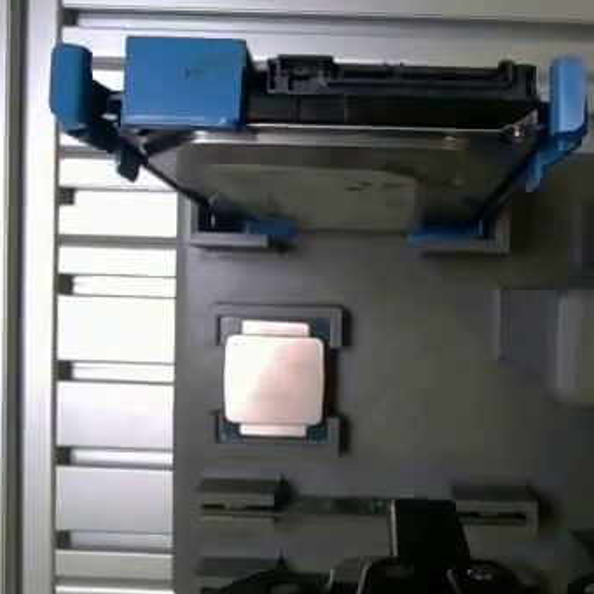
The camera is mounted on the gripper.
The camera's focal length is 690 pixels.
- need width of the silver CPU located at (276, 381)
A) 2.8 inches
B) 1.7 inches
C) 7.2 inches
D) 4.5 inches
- B
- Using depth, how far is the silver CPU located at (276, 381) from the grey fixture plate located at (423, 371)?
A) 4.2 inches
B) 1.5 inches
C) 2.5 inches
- C
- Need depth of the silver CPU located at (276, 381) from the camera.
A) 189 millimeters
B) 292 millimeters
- B
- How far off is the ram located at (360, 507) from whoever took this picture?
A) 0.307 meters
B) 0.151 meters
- A
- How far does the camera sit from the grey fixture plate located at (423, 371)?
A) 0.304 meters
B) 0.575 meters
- A
